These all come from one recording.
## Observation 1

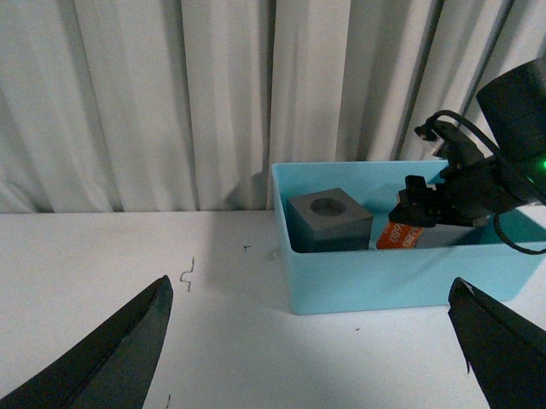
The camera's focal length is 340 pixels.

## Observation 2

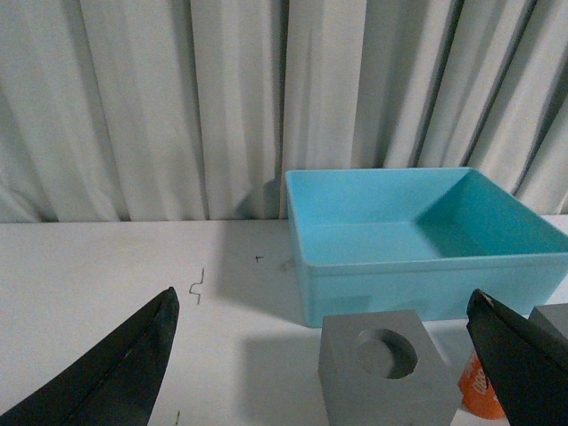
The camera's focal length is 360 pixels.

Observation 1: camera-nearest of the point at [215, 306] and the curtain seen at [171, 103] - The point at [215, 306].
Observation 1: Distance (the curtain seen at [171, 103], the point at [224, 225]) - 21.6 cm.
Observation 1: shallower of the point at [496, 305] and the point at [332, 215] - The point at [496, 305].
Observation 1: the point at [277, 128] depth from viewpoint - 52.8 cm.
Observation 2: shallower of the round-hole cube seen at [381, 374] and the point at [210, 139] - The round-hole cube seen at [381, 374].
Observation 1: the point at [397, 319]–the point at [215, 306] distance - 22.8 cm.
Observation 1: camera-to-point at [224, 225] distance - 59.4 cm.
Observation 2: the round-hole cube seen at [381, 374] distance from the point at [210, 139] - 39.4 cm.
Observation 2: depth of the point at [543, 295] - 42.3 cm.
